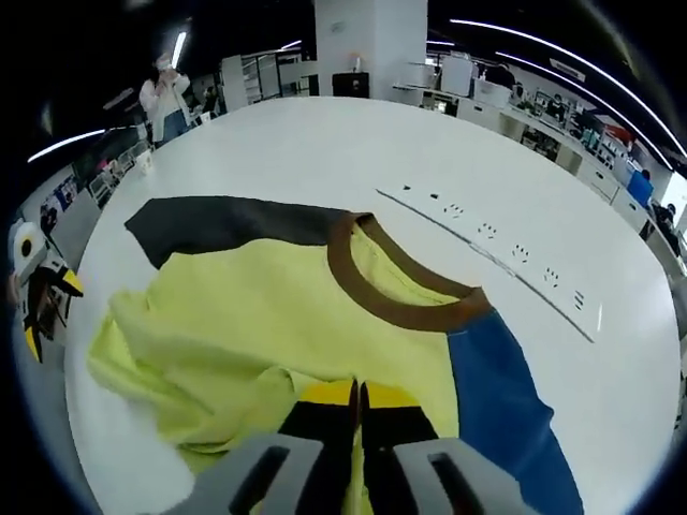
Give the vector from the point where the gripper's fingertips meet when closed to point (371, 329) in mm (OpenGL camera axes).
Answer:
(-1, 20, -13)

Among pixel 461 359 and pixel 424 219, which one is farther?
pixel 424 219

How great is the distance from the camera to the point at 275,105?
852 millimetres

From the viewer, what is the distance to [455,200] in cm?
24.3

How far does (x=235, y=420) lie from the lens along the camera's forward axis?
0.093 meters

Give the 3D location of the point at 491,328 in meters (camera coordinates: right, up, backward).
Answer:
(0.094, -0.038, -0.135)

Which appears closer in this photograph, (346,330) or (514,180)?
(346,330)

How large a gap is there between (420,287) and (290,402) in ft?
0.382

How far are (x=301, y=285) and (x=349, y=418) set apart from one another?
0.107 metres

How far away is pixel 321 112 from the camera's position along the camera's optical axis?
59.5 centimetres

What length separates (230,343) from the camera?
0.398 ft

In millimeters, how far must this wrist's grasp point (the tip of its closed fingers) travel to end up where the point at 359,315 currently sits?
35

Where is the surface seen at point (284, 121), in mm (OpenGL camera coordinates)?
(-211, 459, -541)

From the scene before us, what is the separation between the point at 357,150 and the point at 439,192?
0.562 feet

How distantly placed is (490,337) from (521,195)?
269 millimetres

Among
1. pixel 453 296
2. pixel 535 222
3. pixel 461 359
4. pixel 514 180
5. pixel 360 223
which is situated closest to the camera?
pixel 461 359

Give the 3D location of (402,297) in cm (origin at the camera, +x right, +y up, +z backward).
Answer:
(3.3, -1.6, -15.6)

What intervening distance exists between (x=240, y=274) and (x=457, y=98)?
6.989ft

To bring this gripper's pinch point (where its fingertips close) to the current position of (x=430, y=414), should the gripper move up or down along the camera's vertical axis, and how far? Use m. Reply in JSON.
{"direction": "down", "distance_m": 0.024}

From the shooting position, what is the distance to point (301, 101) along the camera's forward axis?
2.783ft

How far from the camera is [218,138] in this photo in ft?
1.732

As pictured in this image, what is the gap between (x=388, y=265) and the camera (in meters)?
0.173

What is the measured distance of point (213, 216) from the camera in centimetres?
23.3

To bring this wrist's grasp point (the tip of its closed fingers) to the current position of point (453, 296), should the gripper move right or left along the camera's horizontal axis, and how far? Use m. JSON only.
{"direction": "right", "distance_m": 0.061}

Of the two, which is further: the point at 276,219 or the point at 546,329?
the point at 276,219

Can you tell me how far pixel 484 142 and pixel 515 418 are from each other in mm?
582

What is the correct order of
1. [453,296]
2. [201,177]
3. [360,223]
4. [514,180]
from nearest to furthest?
1. [453,296]
2. [360,223]
3. [514,180]
4. [201,177]
